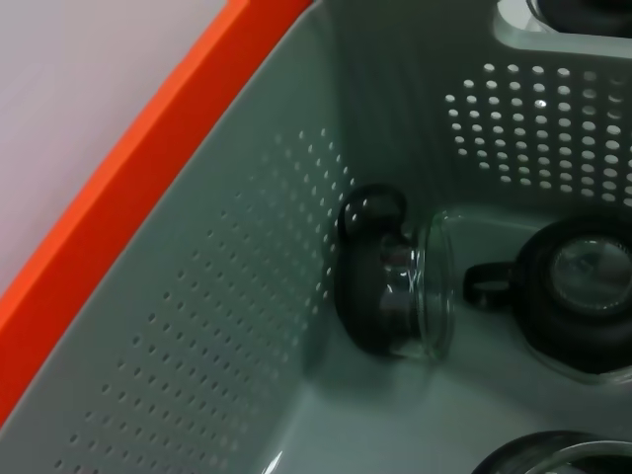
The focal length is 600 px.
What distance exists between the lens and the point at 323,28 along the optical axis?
0.818ft

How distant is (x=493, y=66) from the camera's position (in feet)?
0.851

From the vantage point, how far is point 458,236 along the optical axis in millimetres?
352

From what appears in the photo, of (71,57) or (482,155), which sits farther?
(482,155)

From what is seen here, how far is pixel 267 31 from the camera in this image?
0.232 m

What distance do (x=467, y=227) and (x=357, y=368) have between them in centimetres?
10.4

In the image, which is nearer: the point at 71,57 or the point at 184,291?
the point at 71,57

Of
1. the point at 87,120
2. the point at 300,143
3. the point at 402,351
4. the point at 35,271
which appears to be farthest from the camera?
the point at 402,351

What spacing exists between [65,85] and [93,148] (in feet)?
0.081

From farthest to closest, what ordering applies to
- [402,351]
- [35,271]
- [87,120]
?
1. [402,351]
2. [87,120]
3. [35,271]

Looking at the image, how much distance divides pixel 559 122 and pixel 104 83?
0.631 ft

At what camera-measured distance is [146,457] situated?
0.255m

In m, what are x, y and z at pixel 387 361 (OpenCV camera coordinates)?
(0.043, 0.067, 0.333)

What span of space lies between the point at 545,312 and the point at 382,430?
0.105 meters

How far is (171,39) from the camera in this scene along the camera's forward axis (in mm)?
241

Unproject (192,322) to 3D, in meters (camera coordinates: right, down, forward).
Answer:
(-0.049, 0.034, 0.253)

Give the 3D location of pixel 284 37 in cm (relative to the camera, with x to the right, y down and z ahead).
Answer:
(-1.0, -8.1, 23.9)

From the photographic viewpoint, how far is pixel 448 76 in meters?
0.272

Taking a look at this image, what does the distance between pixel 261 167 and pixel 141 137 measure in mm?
61

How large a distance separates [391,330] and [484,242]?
0.090 meters

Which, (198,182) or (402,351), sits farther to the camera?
(402,351)

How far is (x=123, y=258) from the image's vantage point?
21.4 cm

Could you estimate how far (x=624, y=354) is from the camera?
26.4 cm
